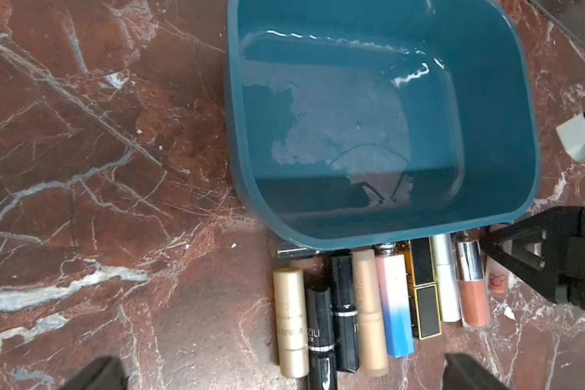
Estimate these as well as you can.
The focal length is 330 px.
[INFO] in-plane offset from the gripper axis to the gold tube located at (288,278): Right 0.5cm, then down 6.3cm.
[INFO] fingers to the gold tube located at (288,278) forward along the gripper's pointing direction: 10.8cm.
